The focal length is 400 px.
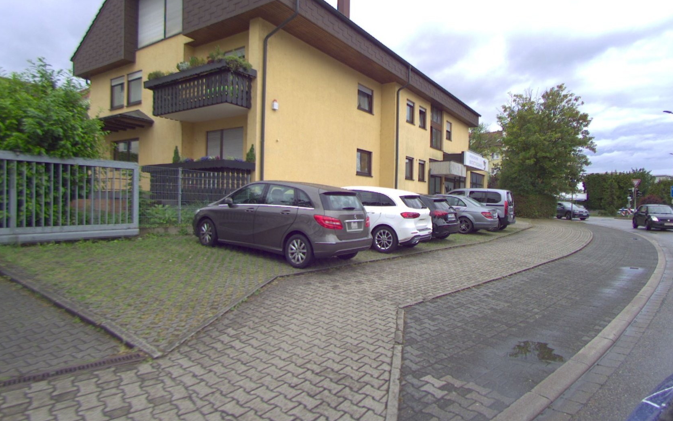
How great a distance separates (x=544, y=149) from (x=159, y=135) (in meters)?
27.1

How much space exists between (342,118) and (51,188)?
11.0 meters

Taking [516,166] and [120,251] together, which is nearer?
[120,251]

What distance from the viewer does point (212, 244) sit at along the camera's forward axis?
885 cm

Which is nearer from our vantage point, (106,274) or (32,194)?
(106,274)

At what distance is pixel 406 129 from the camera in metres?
19.8

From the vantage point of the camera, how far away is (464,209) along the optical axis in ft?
51.0

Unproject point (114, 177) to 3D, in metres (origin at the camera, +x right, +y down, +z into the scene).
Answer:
(-4.89, -0.70, 8.76)

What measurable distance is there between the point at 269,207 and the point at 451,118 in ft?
66.0

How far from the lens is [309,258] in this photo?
23.9 ft

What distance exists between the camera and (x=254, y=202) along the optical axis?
8288 millimetres

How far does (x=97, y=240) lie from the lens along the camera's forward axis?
323 inches

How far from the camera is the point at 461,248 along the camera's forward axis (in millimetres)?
11198

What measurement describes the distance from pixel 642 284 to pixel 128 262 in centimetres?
918

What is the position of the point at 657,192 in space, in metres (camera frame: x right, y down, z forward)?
(52.64, -2.78, 66.06)

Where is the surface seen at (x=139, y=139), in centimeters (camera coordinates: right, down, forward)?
(-811, -283, 1635)

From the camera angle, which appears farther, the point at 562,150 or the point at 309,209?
the point at 562,150

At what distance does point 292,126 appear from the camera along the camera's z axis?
13.9 m

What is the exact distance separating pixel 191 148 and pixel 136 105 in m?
3.71

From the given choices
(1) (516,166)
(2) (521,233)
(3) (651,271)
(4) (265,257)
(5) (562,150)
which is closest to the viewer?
(4) (265,257)

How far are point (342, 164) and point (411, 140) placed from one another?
5.35 meters

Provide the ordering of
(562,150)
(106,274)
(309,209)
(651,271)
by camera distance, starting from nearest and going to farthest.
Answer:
(106,274)
(309,209)
(651,271)
(562,150)

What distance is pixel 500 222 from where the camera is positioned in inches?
689
